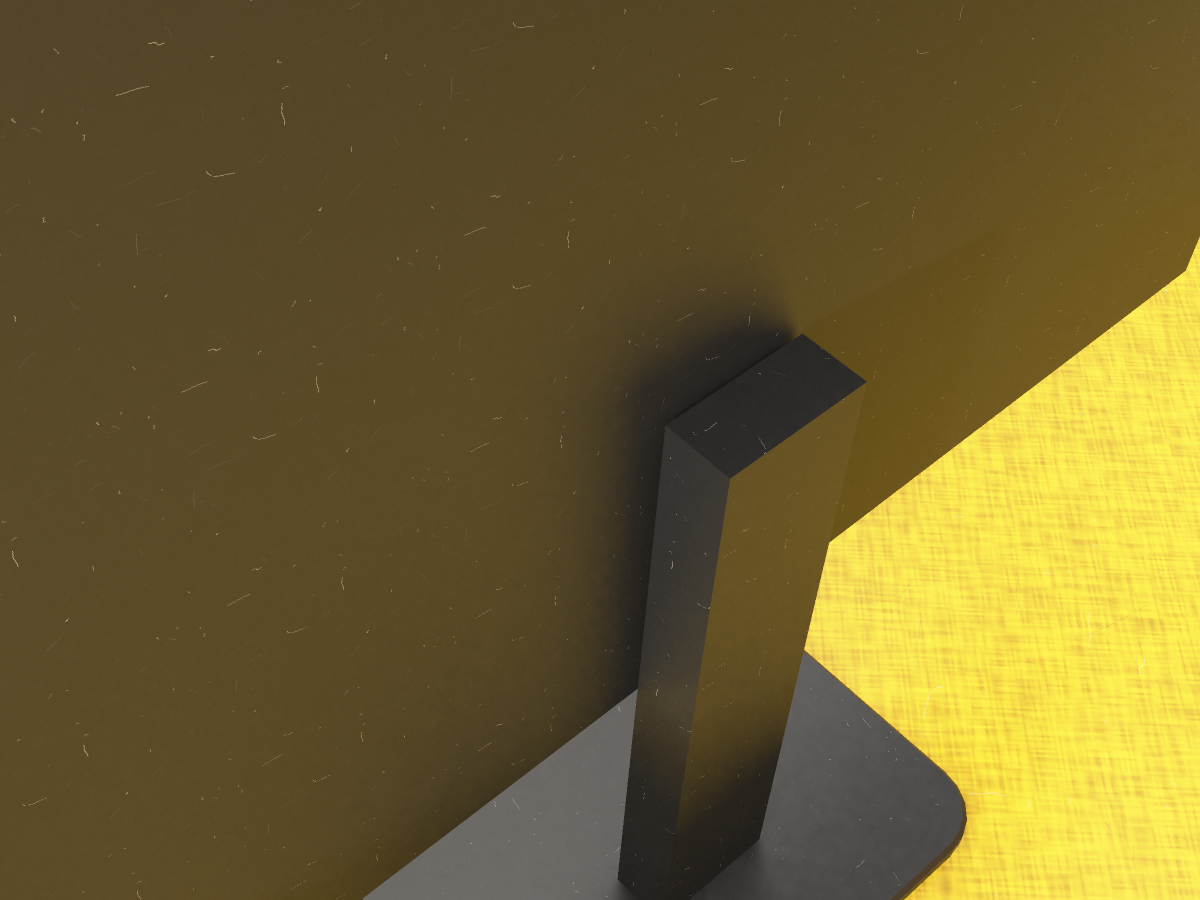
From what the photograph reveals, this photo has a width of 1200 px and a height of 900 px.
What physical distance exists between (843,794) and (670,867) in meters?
0.107

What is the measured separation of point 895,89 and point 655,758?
0.250 meters

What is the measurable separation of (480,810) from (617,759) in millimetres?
61

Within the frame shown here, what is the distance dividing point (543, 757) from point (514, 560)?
0.384ft

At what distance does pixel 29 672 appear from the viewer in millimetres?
335

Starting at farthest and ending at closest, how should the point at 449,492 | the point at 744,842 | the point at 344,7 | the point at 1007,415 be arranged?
1. the point at 1007,415
2. the point at 744,842
3. the point at 449,492
4. the point at 344,7

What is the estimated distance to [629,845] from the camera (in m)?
0.635

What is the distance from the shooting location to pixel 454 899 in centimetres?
65.5

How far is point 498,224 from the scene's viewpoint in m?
0.354

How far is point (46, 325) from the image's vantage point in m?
0.283

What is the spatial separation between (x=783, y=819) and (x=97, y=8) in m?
0.506

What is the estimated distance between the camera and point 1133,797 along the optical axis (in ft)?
2.323

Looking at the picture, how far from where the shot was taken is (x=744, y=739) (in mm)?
587

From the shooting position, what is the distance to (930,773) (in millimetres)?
700

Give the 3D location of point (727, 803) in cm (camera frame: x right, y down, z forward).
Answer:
(4.7, 13.0, 61.8)

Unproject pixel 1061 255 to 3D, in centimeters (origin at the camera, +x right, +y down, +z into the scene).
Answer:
(16.4, -6.9, 59.7)

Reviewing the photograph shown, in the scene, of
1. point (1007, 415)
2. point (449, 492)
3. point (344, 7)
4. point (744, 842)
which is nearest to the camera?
point (344, 7)

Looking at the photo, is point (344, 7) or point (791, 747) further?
point (791, 747)

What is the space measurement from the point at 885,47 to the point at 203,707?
23.2 cm

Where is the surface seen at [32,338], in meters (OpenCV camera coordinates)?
(-0.096, -0.019, 0.282)

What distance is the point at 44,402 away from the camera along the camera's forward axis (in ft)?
0.962

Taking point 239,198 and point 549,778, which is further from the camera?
point 549,778
